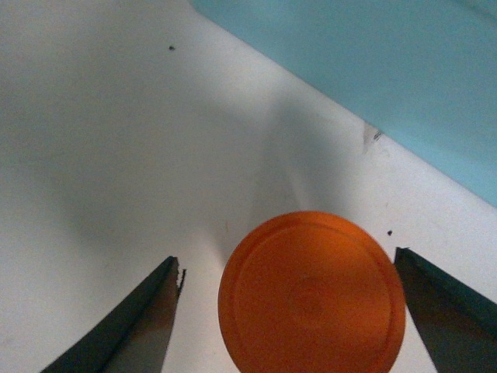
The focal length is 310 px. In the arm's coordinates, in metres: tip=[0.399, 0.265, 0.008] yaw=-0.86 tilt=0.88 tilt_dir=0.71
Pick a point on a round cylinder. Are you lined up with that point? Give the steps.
Round cylinder: pixel (312, 295)
Spot straight below the gripper: (273, 259)
Gap right in the picture ≈ 0.008 m
Gap up in the picture ≈ -0.012 m
Picture right, in the arm's axes = (cos(yaw), sin(yaw)) = (cos(-0.86), sin(-0.86)) = (0.652, -0.758)
Picture up, in the arm's axes = (-sin(yaw), cos(yaw)) = (0.758, 0.652)
Move = gap right * picture right + gap up * picture up = 0.008 * (0.652, -0.758) + (-0.012) * (0.758, 0.652) = (-0.004, -0.014) m
Target = tip + move = (0.399, 0.265) + (-0.004, -0.014) = (0.395, 0.251) m
Distance to move = sqrt((-0.004)^2 + (-0.014)^2) = 0.015 m
Lined up (within 0.02 m)? 0.015 < 0.02, so yes
